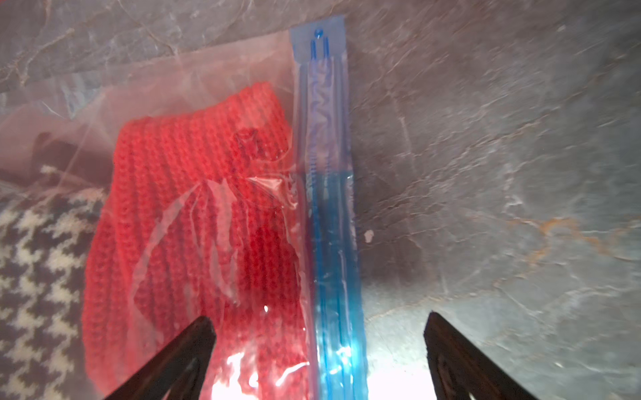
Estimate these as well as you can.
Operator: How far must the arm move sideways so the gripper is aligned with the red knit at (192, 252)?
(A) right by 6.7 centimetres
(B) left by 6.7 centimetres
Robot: (B) left by 6.7 centimetres
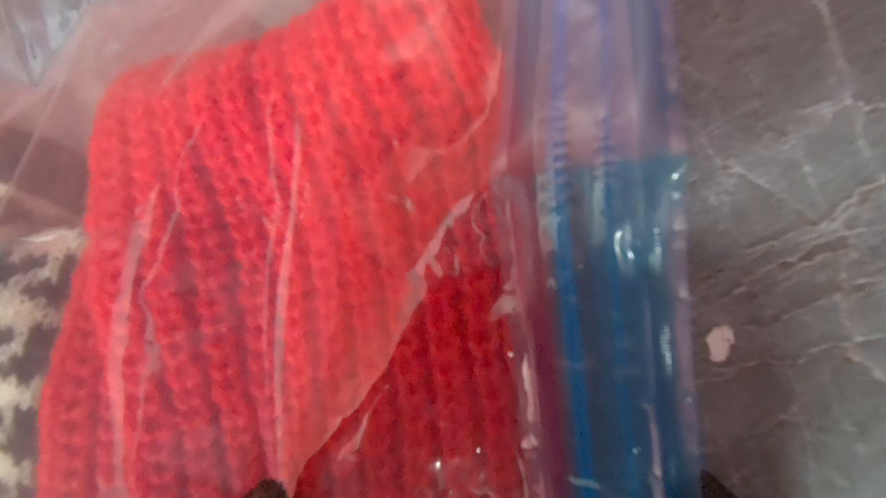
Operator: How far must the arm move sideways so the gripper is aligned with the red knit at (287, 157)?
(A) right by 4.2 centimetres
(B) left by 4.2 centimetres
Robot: (B) left by 4.2 centimetres
